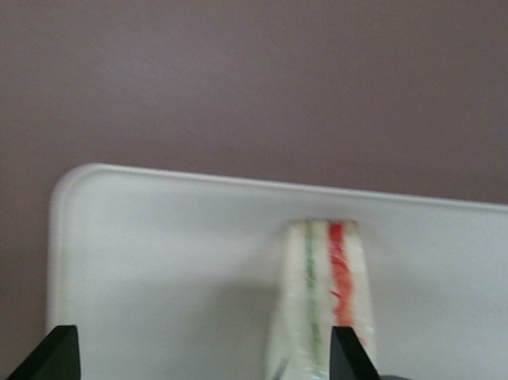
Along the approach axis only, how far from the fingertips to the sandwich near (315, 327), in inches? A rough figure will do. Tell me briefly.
I'd say 4 inches.
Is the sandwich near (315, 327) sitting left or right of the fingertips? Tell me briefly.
I'd say right.
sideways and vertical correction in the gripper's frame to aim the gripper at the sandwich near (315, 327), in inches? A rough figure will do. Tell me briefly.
Shift 2 inches to the right and 2 inches down.
